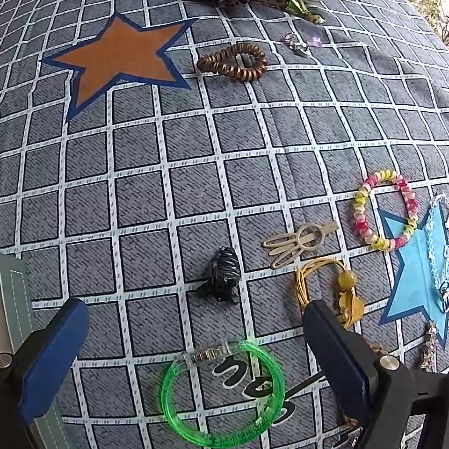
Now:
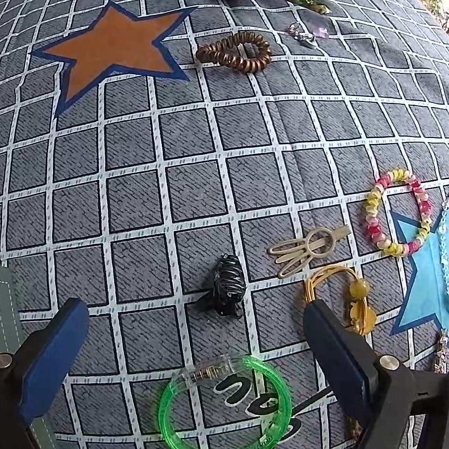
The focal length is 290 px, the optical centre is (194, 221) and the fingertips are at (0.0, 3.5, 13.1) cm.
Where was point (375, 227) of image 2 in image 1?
[363, 223]
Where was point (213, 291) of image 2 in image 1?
[212, 280]
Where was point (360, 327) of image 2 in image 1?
[349, 315]
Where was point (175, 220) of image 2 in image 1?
[177, 216]
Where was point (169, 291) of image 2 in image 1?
[171, 280]
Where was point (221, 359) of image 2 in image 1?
[219, 343]
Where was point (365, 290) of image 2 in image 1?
[353, 281]
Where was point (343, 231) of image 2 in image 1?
[332, 227]
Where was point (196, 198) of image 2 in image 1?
[196, 196]
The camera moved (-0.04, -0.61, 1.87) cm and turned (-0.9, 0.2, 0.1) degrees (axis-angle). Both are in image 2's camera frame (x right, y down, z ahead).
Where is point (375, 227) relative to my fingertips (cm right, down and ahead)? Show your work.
In image 1: (363, 223)
Lens distortion: too large to triangulate
Depth ≈ 17.2 cm
Right of the camera ≈ 12.6 cm
Down from the camera ≈ 0.4 cm
From the fingertips = (right, down, depth) - fingertips = (12.6, 0.4, 17.2) - (0.0, 3.5, 13.1) = (12.6, -3.1, 4.1) cm
Between the fingers? no
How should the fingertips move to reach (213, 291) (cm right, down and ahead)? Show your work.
In image 1: (212, 280)
Lens distortion: small
Without the rotation = (212, 280) rotated by (0.9, -0.2, -0.1) degrees = (211, 275)
Parallax in y = 275 - 291 = -16 px
Pixels from centre = 275 - 221 = 54 px
Depth = (focal length × move down - pixels from centre × move ahead) / parallax = (290 × (-0.61) - 54 × 1.87) / (-16) = (-176.9 - 100.98) / (-16) = -277.88 / (-16) = 17.4 cm
Right of the camera = (x - centre x) × depth / focal length = (213 - 194) × 17.4 / 290 = 1.1 cm
Down from the camera = (y - centre y) × depth / focal length = (291 - 221) × 17.4 / 290 = 4.2 cm
From the fingertips = (right, down, depth) - fingertips = (1.1, 4.2, 17.4) - (0.0, 3.5, 13.1) = (1.1, 0.7, 4.3) cm
Between the fingers? no
